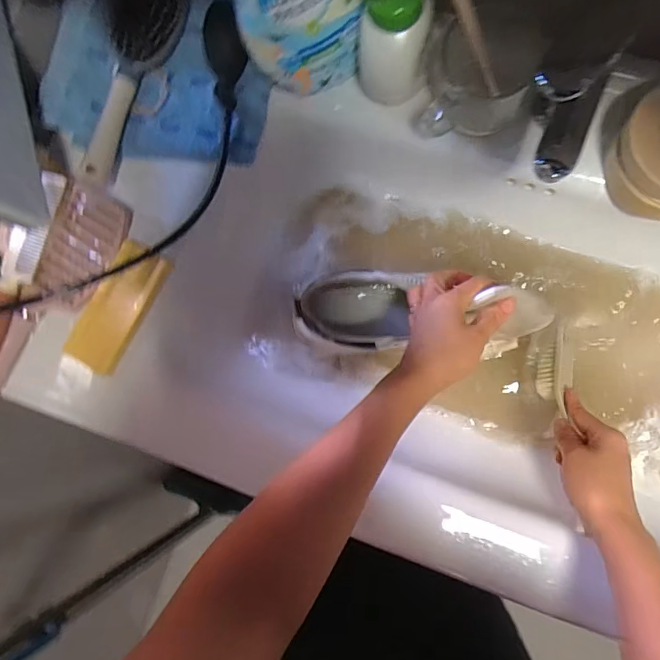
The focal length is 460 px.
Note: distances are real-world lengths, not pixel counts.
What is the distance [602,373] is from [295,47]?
454 mm

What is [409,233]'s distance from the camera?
1.770 ft

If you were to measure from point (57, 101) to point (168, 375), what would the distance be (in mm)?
299

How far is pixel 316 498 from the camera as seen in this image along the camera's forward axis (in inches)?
11.57

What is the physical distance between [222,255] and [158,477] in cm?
84.9

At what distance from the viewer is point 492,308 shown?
383mm

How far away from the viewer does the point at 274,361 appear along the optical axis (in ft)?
1.826

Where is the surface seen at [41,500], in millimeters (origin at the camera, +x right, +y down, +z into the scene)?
(-536, 319, 892)

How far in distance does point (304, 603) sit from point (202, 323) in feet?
1.054

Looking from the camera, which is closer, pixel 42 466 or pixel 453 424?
pixel 453 424

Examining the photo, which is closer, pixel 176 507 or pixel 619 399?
pixel 619 399

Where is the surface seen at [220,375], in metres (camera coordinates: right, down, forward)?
(-0.124, 0.053, 0.534)

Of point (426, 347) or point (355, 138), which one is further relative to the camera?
point (355, 138)

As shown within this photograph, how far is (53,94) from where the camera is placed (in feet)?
1.607

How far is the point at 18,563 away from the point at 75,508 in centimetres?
12.7

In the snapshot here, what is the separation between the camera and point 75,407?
19.17 inches

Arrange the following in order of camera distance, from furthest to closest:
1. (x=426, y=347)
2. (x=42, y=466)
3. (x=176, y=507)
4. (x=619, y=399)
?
(x=176, y=507), (x=42, y=466), (x=619, y=399), (x=426, y=347)

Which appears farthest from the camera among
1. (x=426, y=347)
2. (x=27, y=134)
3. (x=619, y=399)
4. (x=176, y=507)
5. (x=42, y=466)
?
(x=176, y=507)

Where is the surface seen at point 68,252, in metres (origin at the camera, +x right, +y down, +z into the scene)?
(-0.272, -0.081, 0.504)

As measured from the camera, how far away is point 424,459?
1.633ft

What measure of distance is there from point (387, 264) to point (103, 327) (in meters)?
0.315

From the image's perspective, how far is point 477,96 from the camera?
1.314 ft

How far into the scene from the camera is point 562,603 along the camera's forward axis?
373mm
